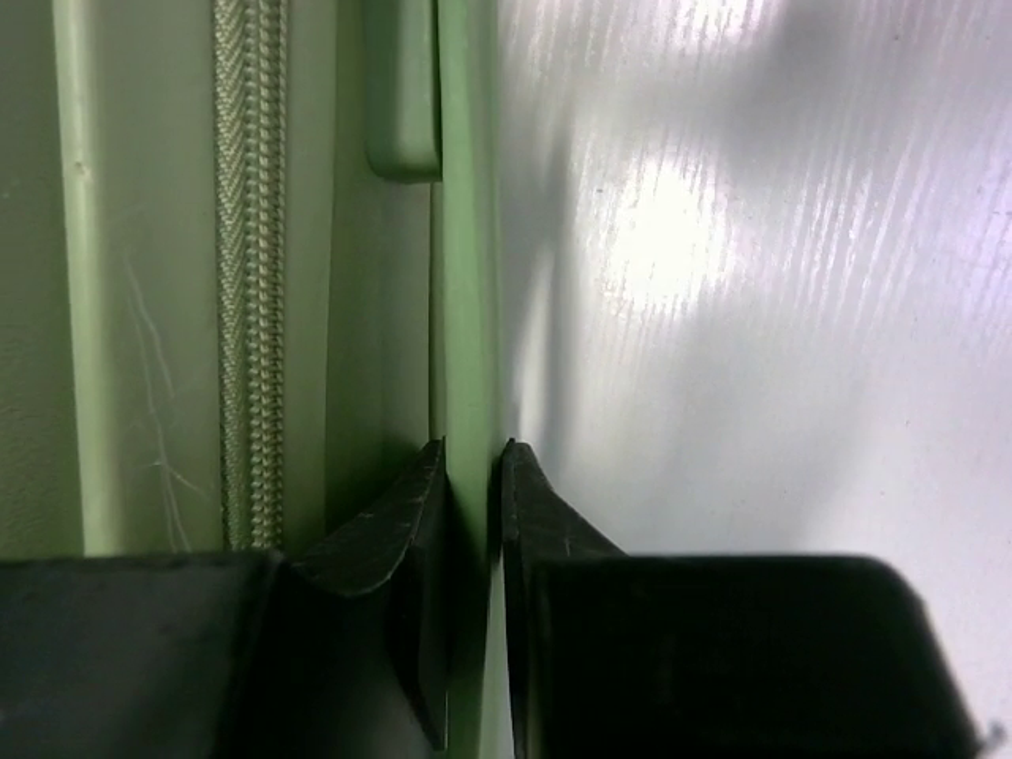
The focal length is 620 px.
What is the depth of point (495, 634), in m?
0.13
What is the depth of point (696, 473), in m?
0.19
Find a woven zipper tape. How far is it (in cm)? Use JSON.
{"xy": [250, 237], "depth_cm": 11.7}
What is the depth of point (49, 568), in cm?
3.3
